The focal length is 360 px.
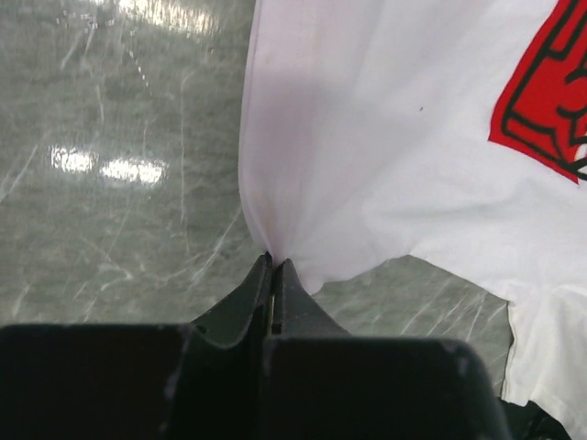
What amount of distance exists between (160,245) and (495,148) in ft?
0.878

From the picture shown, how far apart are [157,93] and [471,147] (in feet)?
0.757

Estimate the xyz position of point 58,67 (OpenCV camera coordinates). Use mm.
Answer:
(-133, -88, 201)

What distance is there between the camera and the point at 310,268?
285mm

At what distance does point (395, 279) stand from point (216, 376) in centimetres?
28.6

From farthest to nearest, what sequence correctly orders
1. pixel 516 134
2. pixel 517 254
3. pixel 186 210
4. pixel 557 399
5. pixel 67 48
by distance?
1. pixel 557 399
2. pixel 517 254
3. pixel 516 134
4. pixel 186 210
5. pixel 67 48

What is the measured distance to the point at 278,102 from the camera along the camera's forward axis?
23.2 centimetres

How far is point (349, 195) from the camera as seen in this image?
267 millimetres

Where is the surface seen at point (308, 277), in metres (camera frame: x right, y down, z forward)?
(0.013, 0.044, 0.290)

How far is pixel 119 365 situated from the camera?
0.032m

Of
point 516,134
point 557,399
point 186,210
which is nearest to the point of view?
point 186,210

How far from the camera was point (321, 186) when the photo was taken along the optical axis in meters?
0.259

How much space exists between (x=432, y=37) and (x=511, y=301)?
26.6cm

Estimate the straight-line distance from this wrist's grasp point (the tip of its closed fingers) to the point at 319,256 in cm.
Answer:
13.5

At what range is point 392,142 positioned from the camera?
0.855 ft

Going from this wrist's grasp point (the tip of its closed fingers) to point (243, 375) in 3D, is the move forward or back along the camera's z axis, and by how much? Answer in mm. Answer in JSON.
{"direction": "back", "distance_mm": 95}

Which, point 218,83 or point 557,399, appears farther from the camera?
point 557,399

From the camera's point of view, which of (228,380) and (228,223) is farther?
(228,223)

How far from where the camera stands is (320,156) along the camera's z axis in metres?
0.251

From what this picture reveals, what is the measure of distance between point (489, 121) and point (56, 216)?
1.040 feet

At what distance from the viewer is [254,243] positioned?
0.271m

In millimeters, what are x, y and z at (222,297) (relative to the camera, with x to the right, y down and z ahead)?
(-55, 59, 282)

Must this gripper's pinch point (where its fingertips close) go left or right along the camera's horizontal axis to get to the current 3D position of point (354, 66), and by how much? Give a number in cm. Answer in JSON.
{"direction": "right", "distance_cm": 4.7}

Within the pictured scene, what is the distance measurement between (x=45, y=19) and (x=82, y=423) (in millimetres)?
237

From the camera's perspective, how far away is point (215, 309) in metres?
0.091

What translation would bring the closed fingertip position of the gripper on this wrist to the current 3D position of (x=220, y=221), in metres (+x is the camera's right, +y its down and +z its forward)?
(-0.045, -0.018, 0.109)

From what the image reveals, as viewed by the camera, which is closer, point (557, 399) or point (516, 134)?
point (516, 134)
